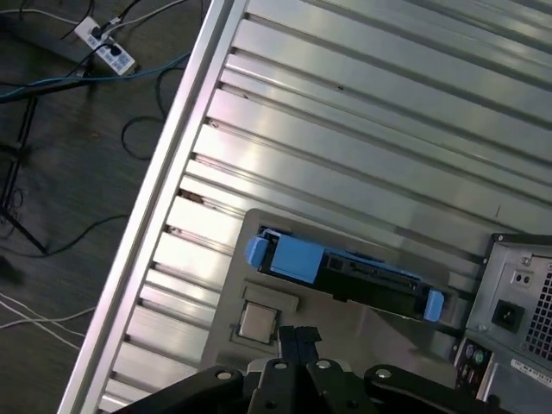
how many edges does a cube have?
12 edges
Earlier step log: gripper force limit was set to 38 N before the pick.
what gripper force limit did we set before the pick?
The gripper force limit was set to 38 N.
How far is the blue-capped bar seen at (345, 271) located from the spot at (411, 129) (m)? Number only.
0.227
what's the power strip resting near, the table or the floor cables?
the floor cables
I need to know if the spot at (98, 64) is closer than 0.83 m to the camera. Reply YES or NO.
NO
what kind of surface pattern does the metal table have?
It has long parallel grooves running across it.
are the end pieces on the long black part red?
no, they're blue
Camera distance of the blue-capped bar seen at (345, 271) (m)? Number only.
0.199
